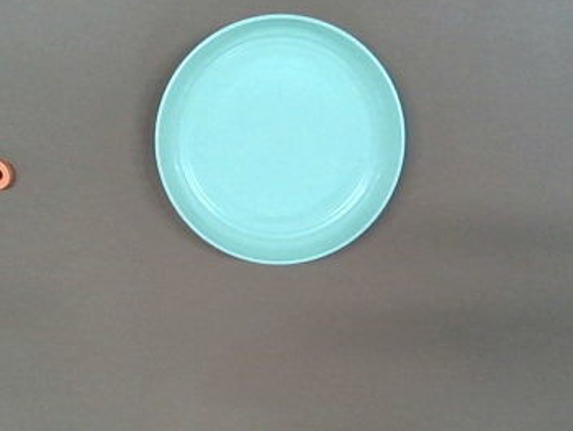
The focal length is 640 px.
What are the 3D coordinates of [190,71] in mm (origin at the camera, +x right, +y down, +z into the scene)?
(-75, -112, 498)

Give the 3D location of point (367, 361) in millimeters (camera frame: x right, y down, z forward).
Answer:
(74, 135, 583)

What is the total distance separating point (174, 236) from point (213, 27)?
0.177m

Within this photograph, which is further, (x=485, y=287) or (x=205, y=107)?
(x=485, y=287)

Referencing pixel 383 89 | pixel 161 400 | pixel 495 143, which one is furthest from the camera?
pixel 161 400

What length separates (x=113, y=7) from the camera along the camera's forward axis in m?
0.501

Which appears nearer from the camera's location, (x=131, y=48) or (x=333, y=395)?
(x=131, y=48)

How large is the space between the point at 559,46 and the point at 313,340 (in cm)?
32.2

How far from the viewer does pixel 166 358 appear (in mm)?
574

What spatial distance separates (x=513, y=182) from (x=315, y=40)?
20.9 cm

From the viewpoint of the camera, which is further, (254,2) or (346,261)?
(346,261)

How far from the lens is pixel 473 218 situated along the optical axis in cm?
55.5

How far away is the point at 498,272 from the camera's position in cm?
56.9

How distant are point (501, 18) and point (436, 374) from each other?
0.315 meters

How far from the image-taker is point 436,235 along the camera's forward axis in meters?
0.557

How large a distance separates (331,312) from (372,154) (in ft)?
0.480

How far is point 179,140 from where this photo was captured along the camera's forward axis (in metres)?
0.515

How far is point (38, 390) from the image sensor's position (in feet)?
1.889

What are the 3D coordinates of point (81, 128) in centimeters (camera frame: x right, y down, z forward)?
(-17.0, -7.2, 52.1)

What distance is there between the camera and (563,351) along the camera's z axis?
59.0cm

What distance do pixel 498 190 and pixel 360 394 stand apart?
8.78 inches

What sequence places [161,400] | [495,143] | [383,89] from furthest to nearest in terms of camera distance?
[161,400]
[495,143]
[383,89]

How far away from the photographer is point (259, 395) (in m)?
0.586
